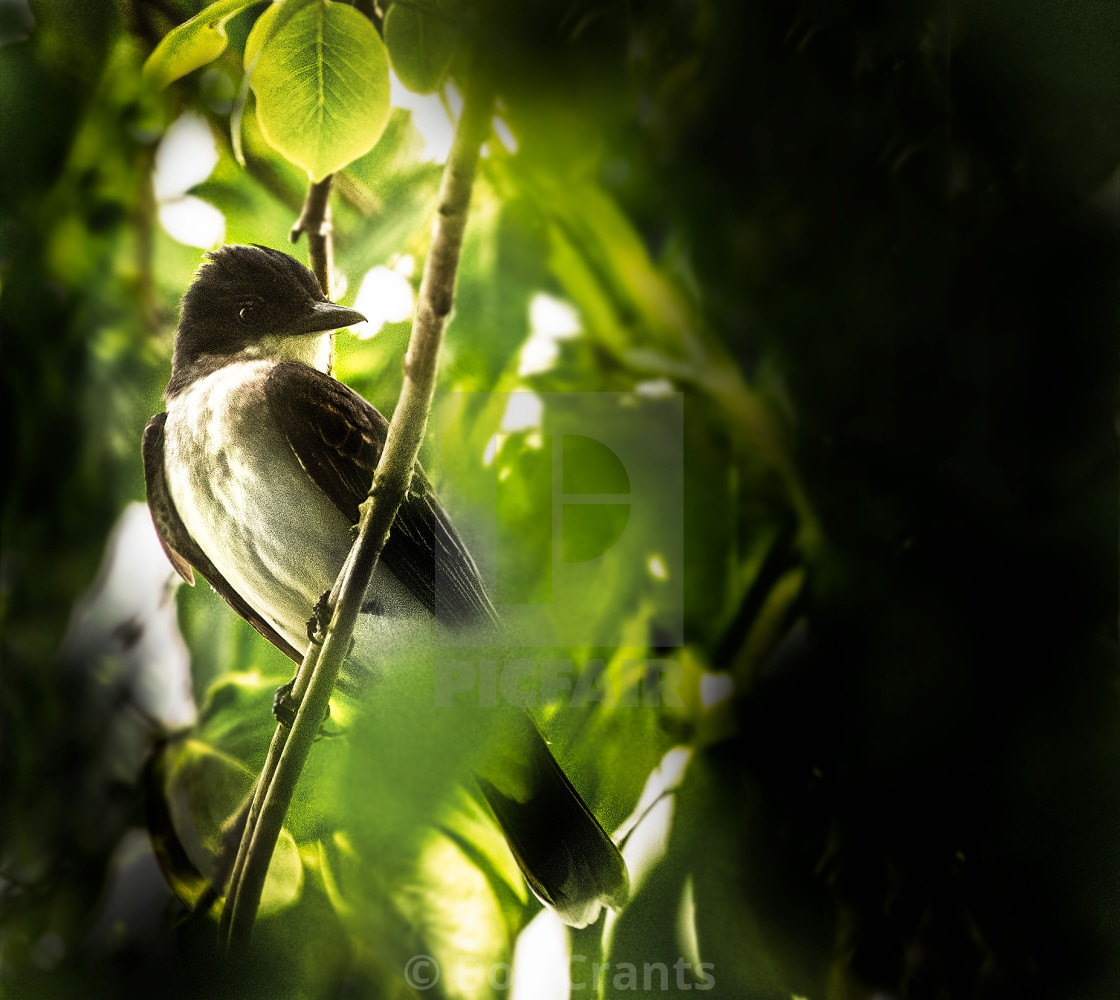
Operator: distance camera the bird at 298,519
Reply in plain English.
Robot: From the viewpoint of this photo, the bird at 298,519 is 246 millimeters away.
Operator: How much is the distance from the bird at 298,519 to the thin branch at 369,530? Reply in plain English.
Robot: The thin branch at 369,530 lies at a distance from the bird at 298,519 of about 24 millimeters.
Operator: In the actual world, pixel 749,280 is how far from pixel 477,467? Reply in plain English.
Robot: A straight line from pixel 749,280 to pixel 477,467 would be 83 millimeters long.
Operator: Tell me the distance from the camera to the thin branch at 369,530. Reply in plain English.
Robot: The depth of the thin branch at 369,530 is 233 millimeters.
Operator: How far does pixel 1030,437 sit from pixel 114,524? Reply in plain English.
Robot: Going straight from pixel 114,524 to pixel 1030,437 covers 235 millimeters.
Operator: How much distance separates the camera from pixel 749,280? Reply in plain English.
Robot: Judging by eye, pixel 749,280 is 248 millimeters from the camera.
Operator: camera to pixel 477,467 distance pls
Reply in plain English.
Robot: Pixel 477,467 has a depth from the camera of 247 millimeters.
